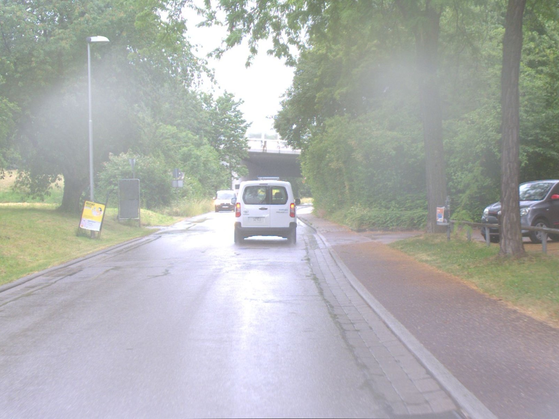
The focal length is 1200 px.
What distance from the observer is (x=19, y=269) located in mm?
22607

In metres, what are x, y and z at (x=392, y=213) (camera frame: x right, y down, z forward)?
(3.91, 0.13, 41.47)

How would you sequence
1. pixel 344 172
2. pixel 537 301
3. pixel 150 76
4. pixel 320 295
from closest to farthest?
pixel 537 301 → pixel 320 295 → pixel 150 76 → pixel 344 172

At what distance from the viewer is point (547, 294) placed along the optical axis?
14.6 meters

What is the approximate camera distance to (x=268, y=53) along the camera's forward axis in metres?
34.7

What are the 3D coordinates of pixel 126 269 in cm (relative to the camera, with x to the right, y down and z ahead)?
(-282, 110, 2208)

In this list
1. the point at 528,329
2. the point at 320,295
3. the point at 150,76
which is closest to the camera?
the point at 528,329

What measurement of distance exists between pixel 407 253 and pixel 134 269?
20.2 ft

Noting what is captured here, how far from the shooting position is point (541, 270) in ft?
58.4

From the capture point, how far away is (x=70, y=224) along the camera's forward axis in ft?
122

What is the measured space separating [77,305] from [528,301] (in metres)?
5.75

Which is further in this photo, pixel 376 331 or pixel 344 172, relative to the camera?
pixel 344 172

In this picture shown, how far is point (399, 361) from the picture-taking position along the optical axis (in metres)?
10.3

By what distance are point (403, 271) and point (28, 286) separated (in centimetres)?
617

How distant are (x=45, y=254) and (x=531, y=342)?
1679cm

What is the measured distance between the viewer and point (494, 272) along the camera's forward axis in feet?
58.8

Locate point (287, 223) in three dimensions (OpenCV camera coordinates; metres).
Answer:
(0.23, 0.40, 33.33)

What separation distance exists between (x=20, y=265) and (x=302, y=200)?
1188 centimetres

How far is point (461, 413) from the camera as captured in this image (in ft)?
26.7

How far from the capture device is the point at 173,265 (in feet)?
74.4

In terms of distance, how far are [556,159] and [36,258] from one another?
856 inches

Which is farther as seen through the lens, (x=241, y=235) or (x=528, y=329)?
(x=241, y=235)

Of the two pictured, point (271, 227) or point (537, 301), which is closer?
point (537, 301)
